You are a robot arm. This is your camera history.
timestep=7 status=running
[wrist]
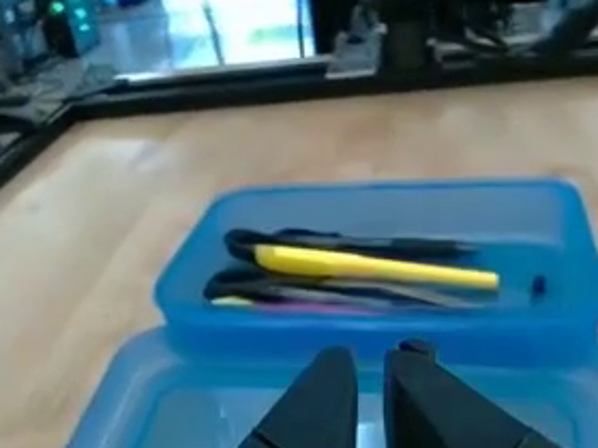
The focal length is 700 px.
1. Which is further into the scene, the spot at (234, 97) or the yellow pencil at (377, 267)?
The spot at (234, 97).
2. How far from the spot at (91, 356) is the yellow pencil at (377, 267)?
16.5 cm.
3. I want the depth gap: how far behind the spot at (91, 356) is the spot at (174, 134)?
31.7 cm.
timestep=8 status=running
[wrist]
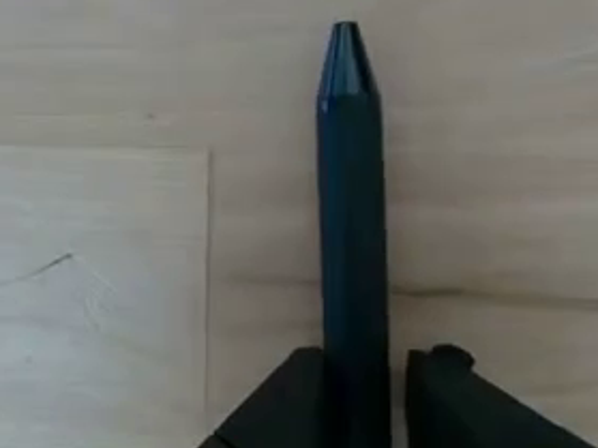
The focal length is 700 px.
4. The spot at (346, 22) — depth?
10.6 cm.
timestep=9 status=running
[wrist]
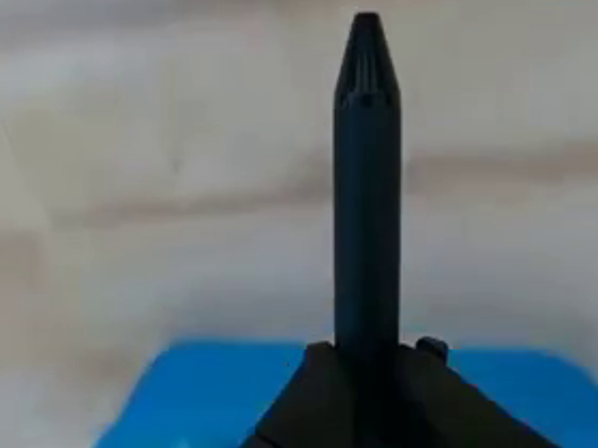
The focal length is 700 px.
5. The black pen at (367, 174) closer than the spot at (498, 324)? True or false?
True.
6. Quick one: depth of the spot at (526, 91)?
13.5 cm.
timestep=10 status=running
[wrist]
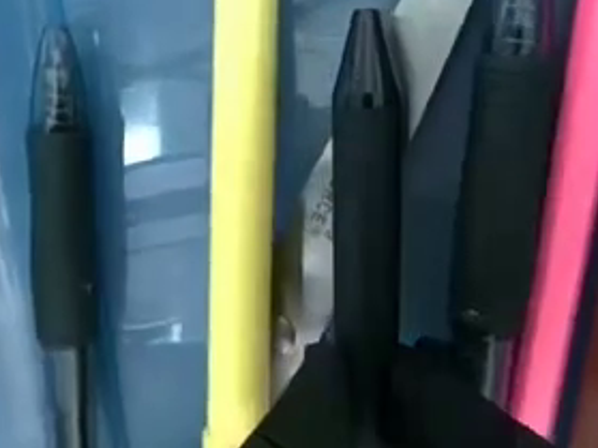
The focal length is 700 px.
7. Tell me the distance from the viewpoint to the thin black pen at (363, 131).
9.3 cm.
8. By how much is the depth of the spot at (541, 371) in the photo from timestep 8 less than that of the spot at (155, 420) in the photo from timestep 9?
5.7 cm.
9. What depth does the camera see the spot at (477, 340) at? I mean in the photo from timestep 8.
10.8 cm.
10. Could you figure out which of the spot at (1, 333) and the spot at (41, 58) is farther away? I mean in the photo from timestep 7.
The spot at (41, 58).
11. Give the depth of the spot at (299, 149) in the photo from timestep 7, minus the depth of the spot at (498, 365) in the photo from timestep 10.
51.1 cm.
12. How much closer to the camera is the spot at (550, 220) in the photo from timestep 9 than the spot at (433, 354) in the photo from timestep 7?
15.8 cm.
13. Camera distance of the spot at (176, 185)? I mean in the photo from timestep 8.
11.4 cm.
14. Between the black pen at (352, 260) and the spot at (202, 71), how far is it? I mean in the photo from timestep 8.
4.1 cm.
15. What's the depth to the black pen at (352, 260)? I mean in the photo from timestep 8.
9.7 cm.
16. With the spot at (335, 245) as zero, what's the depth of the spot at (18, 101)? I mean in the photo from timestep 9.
5.2 cm.
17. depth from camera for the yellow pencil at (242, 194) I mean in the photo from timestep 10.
10.2 cm.
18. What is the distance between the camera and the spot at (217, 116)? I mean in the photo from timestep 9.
14.8 cm.
